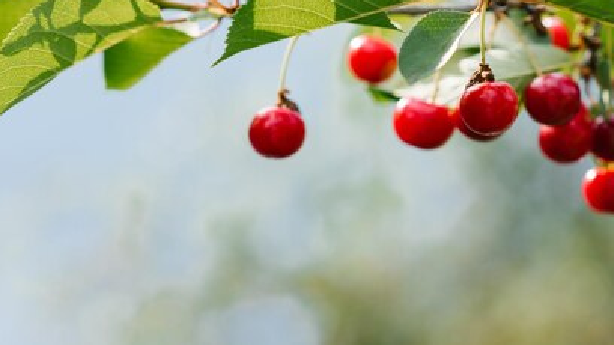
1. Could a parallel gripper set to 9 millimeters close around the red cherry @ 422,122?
No
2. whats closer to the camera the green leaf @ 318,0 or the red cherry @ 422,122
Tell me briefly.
Pretty sure it's the green leaf.
